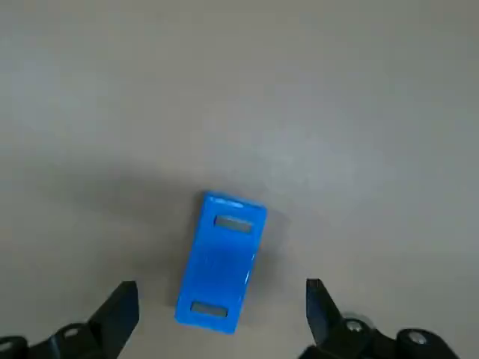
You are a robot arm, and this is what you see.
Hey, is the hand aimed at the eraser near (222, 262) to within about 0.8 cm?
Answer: no
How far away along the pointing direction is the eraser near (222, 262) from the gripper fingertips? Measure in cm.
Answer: 7.2
